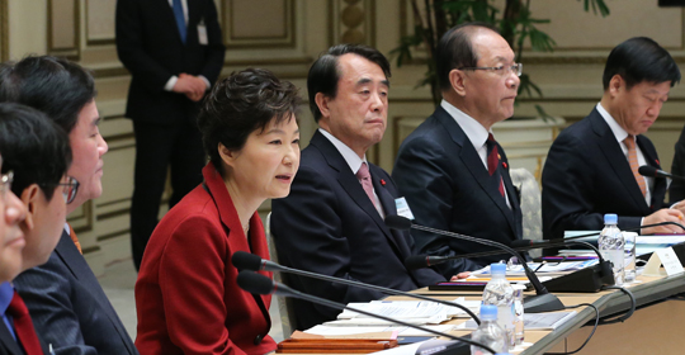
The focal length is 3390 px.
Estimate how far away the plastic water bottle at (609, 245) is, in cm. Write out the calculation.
Edges: (614, 213), (614, 285)
True size across the view ≈ 16.1 cm
Apparent size = 285 - 213 = 72 px
Depth = focal length * true size / apparent size = 3390 * 16.1 / 72 = 758.0 cm
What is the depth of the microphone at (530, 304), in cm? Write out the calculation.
Edges: (396, 215), (549, 311)
True size across the view ≈ 39.2 cm
Apparent size = sqrt((549 - 396)^2 + (311 - 215)^2) = 181 px
Depth = focal length * true size / apparent size = 3390 * 39.2 / 181 = 734.2 cm
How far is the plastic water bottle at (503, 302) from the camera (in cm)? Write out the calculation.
Edges: (499, 263), (506, 349)
True size across the view ≈ 18.3 cm
Apparent size = sqrt((506 - 499)^2 + (349 - 263)^2) = 86 px
Depth = focal length * true size / apparent size = 3390 * 18.3 / 86 = 721.4 cm
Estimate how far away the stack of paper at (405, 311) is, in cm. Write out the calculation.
Edges: (338, 315), (468, 315)
True size across the view ≈ 28.2 cm
Apparent size = 468 - 338 = 130 px
Depth = focal length * true size / apparent size = 3390 * 28.2 / 130 = 735.4 cm
